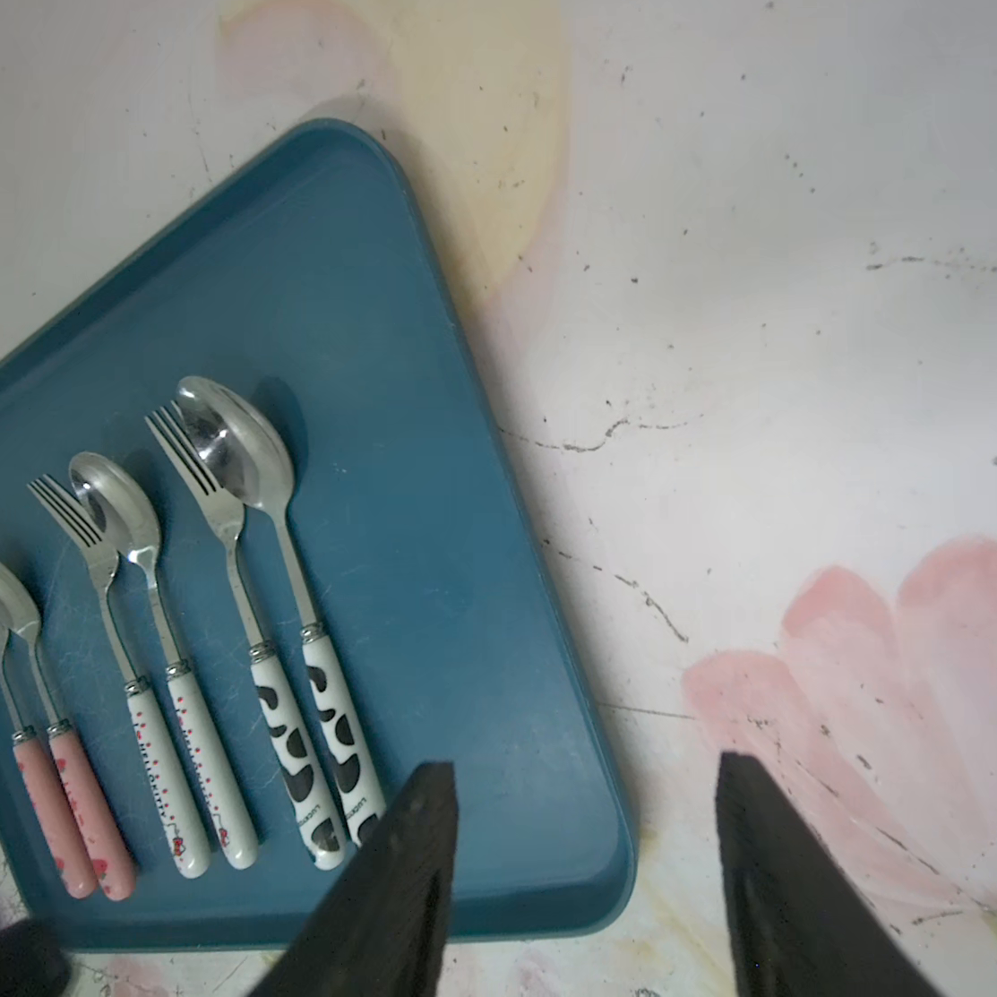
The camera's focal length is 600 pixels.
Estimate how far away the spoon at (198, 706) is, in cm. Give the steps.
Actual span ~ 17.6 cm
Endpoints: (94, 453), (258, 849)
Span in the image = sqrt((258 - 94)**2 + (849 - 453)**2) = 429 px
Depth = focal length * actual span / span in the image = 600 * 17.6 / 429 = 24.6 cm
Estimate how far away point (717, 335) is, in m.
0.174
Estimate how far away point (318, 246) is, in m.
0.218
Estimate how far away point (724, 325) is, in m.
0.173
